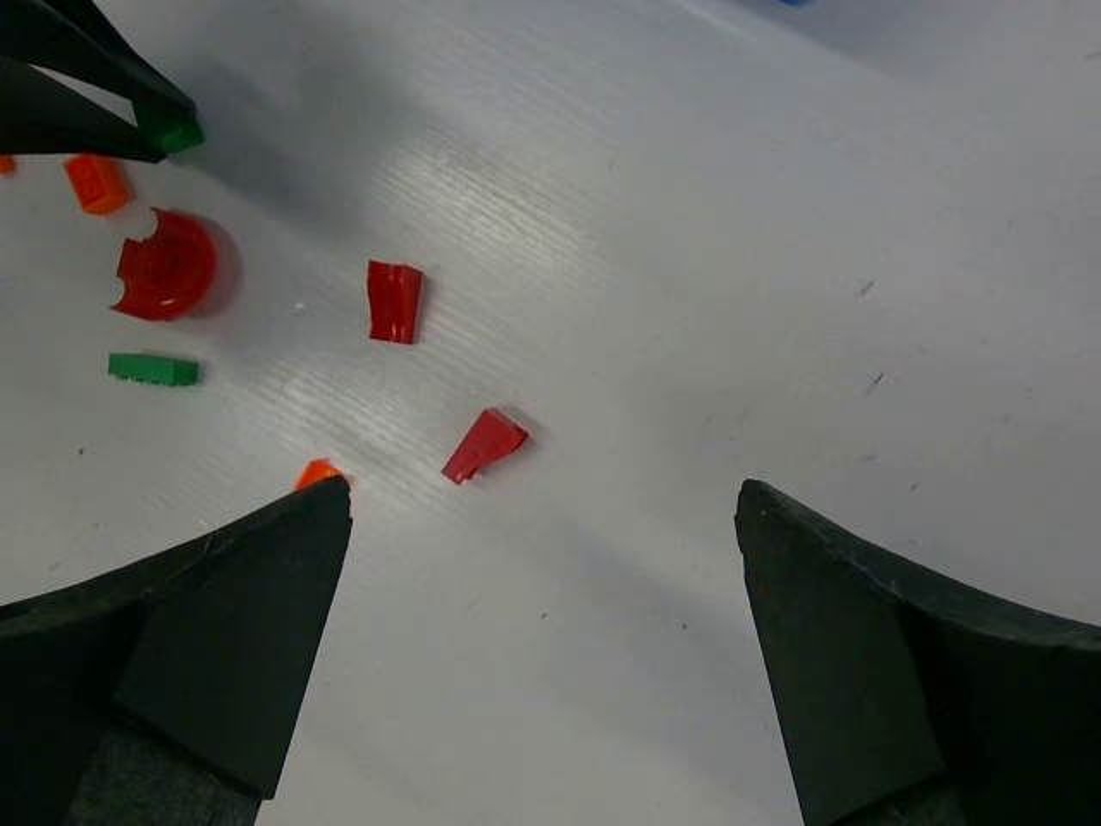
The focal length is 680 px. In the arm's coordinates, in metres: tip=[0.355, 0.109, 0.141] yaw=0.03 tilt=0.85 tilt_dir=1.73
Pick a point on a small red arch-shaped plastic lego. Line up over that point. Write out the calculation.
Small red arch-shaped plastic lego: pixel (166, 271)
Going straight down, the gripper lands at: (602, 444)
Error right in the picture ≈ -0.187 m
Error up in the picture ≈ 0.074 m
Picture right, in the arm's axes = (cos(yaw), sin(yaw)) = (cos(0.03), sin(0.03)) = (1.000, 0.030)
Picture up, in the arm's axes = (-sin(yaw), cos(yaw)) = (-0.030, 1.000)
Move = error right * picture right + error up * picture up = -0.187 * (1.000, 0.030) + 0.074 * (-0.030, 1.000) = (-0.189, 0.068) m
Goal = tip + move = (0.355, 0.109) + (-0.189, 0.068) = (0.166, 0.177) m
Length of the move = sqrt((-0.189)^2 + 0.068^2) = 0.201 m
Lined up to begin with (within 0.02 m)? 0.201 >= 0.02, so no
